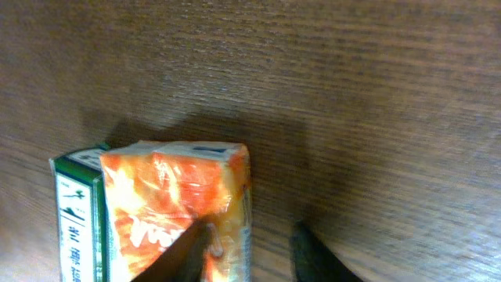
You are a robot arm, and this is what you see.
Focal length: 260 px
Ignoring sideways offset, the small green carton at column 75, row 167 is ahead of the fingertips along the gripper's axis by 2.2 cm.
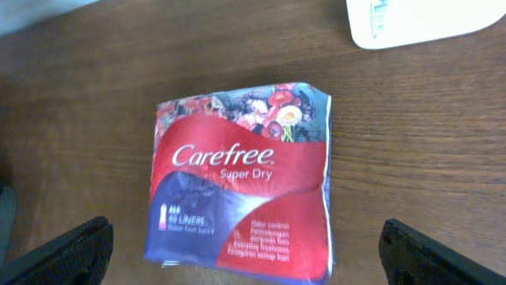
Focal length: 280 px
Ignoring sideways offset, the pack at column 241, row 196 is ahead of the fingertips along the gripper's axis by 6.5 cm.
